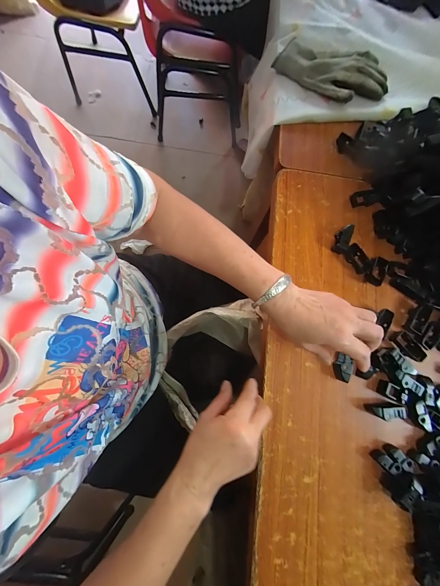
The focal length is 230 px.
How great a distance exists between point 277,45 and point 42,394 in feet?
2.24

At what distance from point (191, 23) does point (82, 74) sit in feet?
1.99

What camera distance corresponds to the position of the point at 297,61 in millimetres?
428

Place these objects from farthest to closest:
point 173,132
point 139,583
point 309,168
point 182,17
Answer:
point 173,132, point 182,17, point 309,168, point 139,583

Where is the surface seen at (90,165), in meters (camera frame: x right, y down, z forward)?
(-0.109, -0.108, 0.196)

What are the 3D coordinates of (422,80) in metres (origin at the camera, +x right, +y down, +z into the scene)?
(0.397, -0.418, 0.456)

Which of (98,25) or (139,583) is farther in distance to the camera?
(98,25)

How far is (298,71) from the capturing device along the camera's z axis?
0.43 meters

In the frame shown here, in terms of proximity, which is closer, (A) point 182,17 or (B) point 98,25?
(A) point 182,17

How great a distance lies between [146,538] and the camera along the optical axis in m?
0.24

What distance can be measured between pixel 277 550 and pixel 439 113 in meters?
0.70

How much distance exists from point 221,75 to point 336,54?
51.8 centimetres

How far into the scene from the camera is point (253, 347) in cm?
48.1

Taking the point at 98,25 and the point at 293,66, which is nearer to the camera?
the point at 293,66

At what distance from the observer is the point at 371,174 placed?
40.5 cm

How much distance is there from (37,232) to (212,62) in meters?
0.94

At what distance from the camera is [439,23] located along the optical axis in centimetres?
49.7

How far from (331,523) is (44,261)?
18.82 inches

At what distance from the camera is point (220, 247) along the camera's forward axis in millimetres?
294

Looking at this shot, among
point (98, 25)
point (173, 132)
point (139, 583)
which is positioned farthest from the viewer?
point (173, 132)

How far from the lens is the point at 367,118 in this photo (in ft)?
1.42

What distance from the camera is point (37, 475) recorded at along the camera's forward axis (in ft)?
0.65

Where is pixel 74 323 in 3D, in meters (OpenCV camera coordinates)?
(-0.144, 0.030, 0.229)
